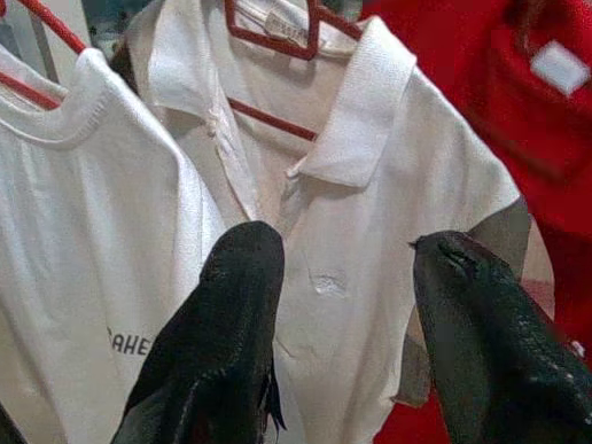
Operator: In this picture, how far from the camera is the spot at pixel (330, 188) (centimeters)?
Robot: 29.8 centimeters
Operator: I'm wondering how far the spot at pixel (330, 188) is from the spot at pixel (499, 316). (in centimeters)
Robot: 23.4 centimeters
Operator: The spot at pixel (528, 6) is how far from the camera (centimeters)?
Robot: 29.5 centimeters
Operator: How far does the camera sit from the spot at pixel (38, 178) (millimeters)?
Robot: 315 millimeters
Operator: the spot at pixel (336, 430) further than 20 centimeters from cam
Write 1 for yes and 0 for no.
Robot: 1
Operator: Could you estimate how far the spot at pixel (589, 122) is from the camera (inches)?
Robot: 10.7 inches
